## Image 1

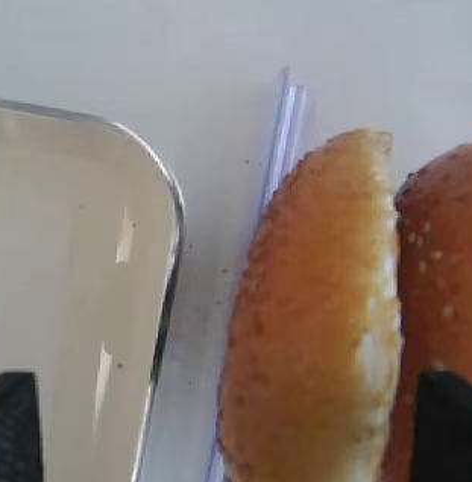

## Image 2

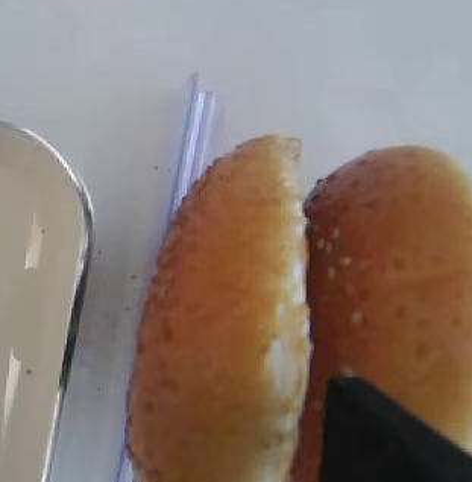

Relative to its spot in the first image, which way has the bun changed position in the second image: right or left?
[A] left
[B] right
A

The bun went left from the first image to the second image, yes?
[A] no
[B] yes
B

